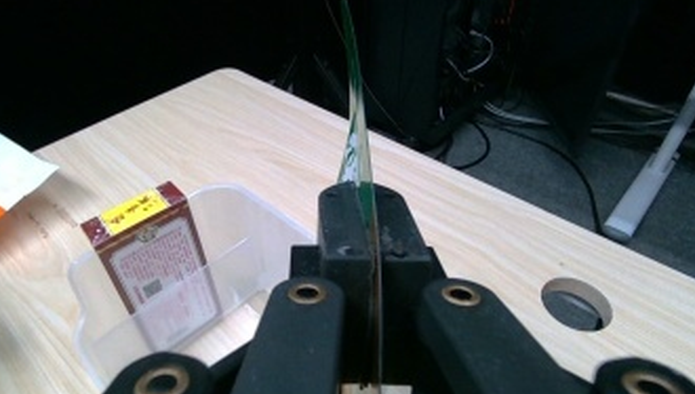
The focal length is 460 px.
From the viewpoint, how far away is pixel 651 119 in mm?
1670

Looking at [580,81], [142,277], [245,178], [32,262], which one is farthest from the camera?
[580,81]

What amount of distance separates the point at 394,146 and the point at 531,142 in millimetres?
1290

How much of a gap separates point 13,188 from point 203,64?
2.971 ft

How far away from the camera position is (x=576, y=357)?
13.03 inches

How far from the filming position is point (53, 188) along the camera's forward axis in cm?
46.3

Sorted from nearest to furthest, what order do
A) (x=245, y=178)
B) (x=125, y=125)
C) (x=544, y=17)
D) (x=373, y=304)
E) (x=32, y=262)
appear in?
1. (x=373, y=304)
2. (x=32, y=262)
3. (x=245, y=178)
4. (x=125, y=125)
5. (x=544, y=17)

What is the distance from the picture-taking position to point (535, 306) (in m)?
0.361

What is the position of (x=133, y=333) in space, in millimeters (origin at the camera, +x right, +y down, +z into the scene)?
(-138, 89, 286)

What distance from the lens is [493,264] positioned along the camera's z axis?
0.390 metres

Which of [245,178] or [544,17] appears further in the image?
[544,17]

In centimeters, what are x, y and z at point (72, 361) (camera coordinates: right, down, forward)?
(-20.1, 12.1, 32.0)

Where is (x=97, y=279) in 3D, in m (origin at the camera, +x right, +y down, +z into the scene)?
(-0.164, 0.054, 0.287)

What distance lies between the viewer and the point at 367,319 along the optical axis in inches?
3.13

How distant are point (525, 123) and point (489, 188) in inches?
54.24

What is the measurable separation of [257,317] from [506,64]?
1602mm

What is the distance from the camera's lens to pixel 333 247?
0.082 m

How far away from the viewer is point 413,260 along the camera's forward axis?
0.080m

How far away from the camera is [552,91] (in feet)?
5.021

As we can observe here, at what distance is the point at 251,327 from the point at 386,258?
0.290 meters

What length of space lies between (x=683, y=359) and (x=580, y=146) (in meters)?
1.223

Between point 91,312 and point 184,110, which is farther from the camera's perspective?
point 184,110
